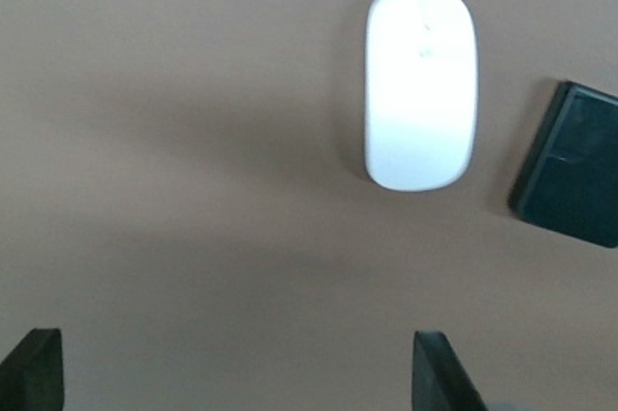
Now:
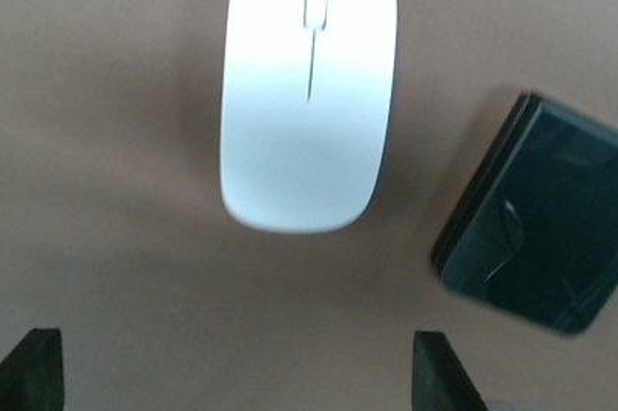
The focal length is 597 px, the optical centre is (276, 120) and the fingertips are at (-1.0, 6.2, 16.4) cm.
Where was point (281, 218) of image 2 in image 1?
[409, 182]
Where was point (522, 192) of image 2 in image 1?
[568, 148]
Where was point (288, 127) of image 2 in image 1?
[412, 120]
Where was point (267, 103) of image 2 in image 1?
[397, 105]
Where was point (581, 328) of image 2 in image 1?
out of view
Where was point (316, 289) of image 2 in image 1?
[432, 231]
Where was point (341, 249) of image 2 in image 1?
[446, 201]
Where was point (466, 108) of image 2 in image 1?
[523, 95]
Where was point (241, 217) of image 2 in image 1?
[384, 184]
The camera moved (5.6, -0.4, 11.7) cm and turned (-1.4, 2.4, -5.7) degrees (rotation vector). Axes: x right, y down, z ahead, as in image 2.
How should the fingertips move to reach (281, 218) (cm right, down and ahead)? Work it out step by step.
In image 1: (409, 182)
Lens distortion: small
With the camera's turn undone = (409, 182) rotated by (1.4, -2.4, 5.7) degrees = (377, 178)
Shift in x = 377 - 281 = 96 px
Pixels from centre = 377 - 276 = 101 px
Depth = (focal length * move right - pixels from centre * move ahead) / shift = (597 * 5.6 - 101 * 11.7) / 96 = (3343.2 - 1181.7) / 96 = 2161.5 / 96 = 22.5 cm
Right of the camera = (x - centre x) * depth / focal length = (281 - 276) * 22.5 / 597 = 0.2 cm
Down from the camera = (y - centre y) * depth / focal length = (218 - 120) * 22.5 / 597 = 3.7 cm
From the fingertips = (right, down, depth) - fingertips = (0.2, 3.7, 22.5) - (-1.0, 6.2, 16.4) = (1.2, -2.5, 6.1) cm
Would the fingertips close on that exact spot? no
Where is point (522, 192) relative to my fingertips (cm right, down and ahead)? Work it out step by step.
In image 1: (568, 148)
Lens distortion: small
With the camera's turn undone = (568, 148) rotated by (1.4, -2.4, 5.7) degrees = (534, 160)
Shift in y = 160 - 192 = -32 px
Pixels from centre = 160 - 120 = 40 px
Depth = (focal length * move down - pixels from centre * move ahead) / shift = (597 * (-0.4) - 40 * 11.7) / (-32) = (-238.8 - 468) / (-32) = -706.8 / (-32) = 22.1 cm
Right of the camera = (x - centre x) * depth / focal length = (522 - 276) * 22.1 / 597 = 9.1 cm
Down from the camera = (y - centre y) * depth / focal length = (192 - 120) * 22.1 / 597 = 2.7 cm
From the fingertips = (right, down, depth) - fingertips = (9.1, 2.7, 22.1) - (-1.0, 6.2, 16.4) = (10.1, -3.5, 5.7) cm
Would the fingertips close on that exact spot? no
